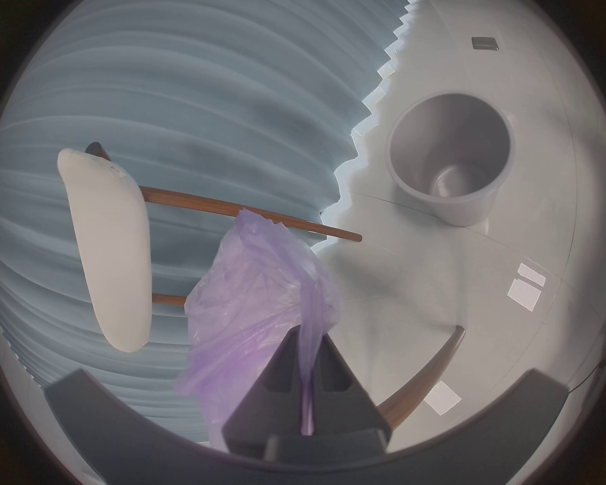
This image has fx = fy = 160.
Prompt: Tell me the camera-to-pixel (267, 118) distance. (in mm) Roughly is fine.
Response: The distance from the camera to pixel (267, 118) is 439 mm.

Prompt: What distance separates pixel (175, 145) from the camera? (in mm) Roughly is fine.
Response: The camera is separated from pixel (175, 145) by 322 mm.

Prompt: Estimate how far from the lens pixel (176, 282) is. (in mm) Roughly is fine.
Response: Pixel (176, 282) has a depth from the camera of 473 mm.

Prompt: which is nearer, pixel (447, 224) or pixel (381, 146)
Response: Looking at pixel (447, 224) and pixel (381, 146), the camera sits closer to pixel (447, 224).

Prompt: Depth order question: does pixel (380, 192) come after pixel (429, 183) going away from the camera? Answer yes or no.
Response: yes

